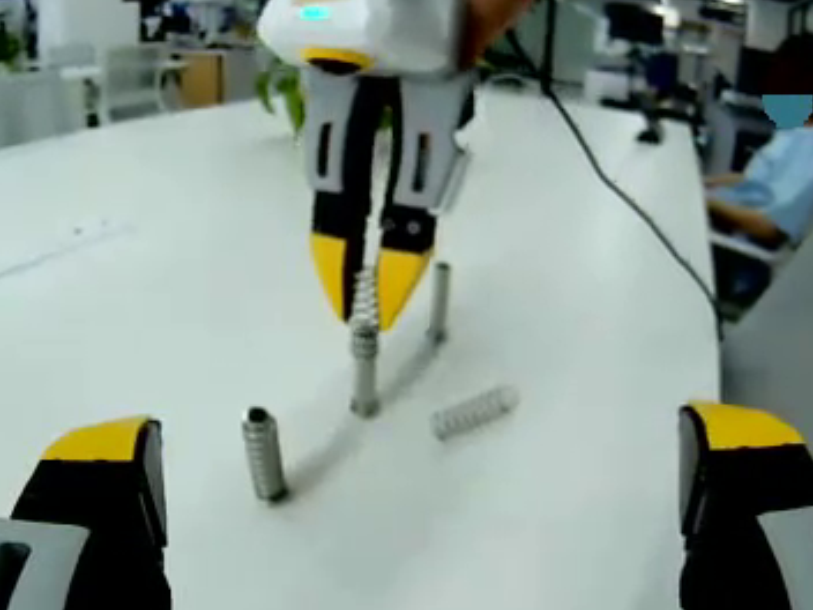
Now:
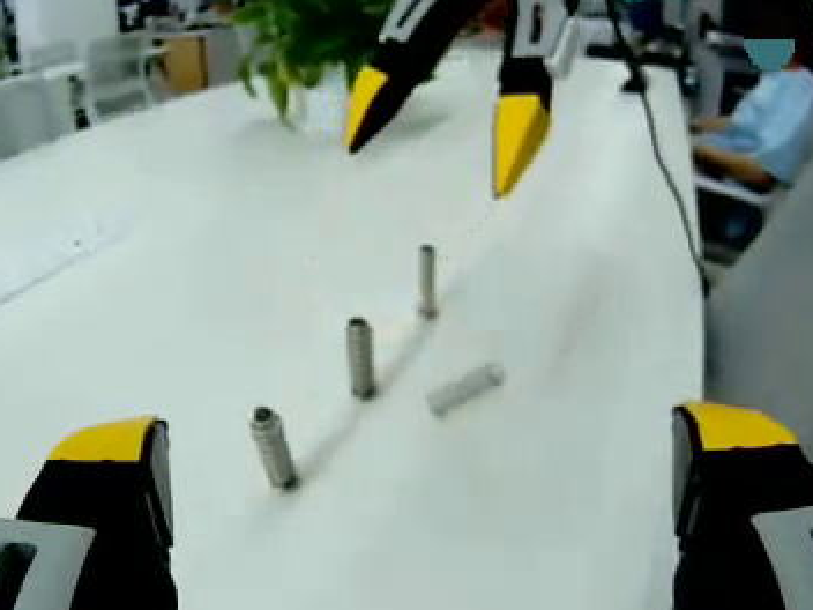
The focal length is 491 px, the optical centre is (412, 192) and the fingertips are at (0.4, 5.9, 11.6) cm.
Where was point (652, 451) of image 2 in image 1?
[660, 472]
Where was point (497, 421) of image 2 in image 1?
[505, 450]
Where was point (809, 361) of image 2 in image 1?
out of view
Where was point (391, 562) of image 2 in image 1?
[385, 586]
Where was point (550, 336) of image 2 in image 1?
[562, 366]
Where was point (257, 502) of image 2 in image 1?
[244, 510]
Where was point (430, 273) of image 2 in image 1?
[444, 292]
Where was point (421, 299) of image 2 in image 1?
[431, 318]
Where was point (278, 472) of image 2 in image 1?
[267, 483]
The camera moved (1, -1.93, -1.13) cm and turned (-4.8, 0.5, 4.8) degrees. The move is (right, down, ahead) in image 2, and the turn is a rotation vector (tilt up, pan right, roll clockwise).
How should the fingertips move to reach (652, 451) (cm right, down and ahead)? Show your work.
Same point in image 1: (660, 472)
Lens distortion: too large to triangulate
Depth by eye ~ 23.0 cm
Right of the camera ~ 13.8 cm
Down from the camera ~ 15.0 cm
From the fingertips = (right, down, depth) - fingertips = (13.8, 15.0, 23.0) - (0.4, 5.9, 11.6) = (13.4, 9.1, 11.4) cm
Would closing now pinch that exact spot? no
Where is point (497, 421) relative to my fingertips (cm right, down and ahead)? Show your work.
Same point in image 1: (505, 450)
Lens distortion: too large to triangulate
Depth by eye ~ 26.6 cm
Right of the camera ~ 5.0 cm
Down from the camera ~ 13.6 cm
From the fingertips = (right, down, depth) - fingertips = (5.0, 13.6, 26.6) - (0.4, 5.9, 11.6) = (4.6, 7.7, 15.0) cm
Would closing now pinch that exact spot? no
